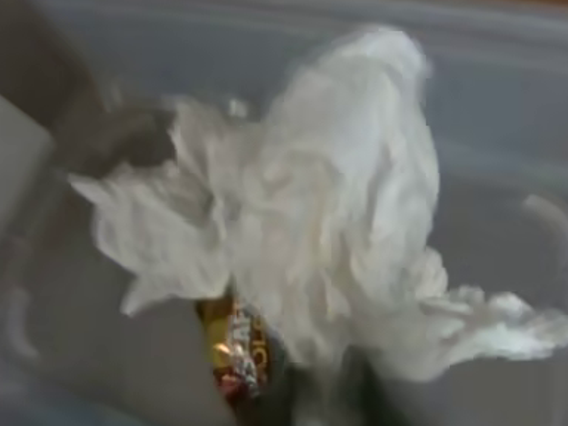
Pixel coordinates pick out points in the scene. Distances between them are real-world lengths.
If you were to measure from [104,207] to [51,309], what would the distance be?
71 millimetres

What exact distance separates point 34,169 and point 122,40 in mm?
88

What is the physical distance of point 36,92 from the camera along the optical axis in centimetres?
27.2

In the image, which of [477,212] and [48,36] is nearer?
[477,212]

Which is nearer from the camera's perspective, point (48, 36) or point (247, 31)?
point (247, 31)

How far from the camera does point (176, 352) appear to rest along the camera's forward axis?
24.2 centimetres

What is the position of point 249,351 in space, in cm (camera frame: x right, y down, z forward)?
(-1.4, 5.8, 20.4)

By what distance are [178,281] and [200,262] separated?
0.02m

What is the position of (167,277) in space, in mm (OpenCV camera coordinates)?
(-53, 29, 228)

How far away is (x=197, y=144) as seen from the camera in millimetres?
240

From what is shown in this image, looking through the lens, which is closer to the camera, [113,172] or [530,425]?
[530,425]

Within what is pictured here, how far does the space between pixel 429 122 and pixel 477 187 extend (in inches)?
1.63

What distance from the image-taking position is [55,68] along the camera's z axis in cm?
27.9

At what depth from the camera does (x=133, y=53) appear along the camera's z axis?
0.27 metres

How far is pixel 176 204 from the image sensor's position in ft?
0.75

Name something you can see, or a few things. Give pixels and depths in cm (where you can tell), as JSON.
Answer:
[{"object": "gold foil wrapper", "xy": [234, 351], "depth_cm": 20.4}, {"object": "crumpled white tissue", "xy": [332, 218]}]

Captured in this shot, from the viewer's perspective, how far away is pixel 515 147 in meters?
0.23

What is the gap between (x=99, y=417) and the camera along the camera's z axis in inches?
9.45
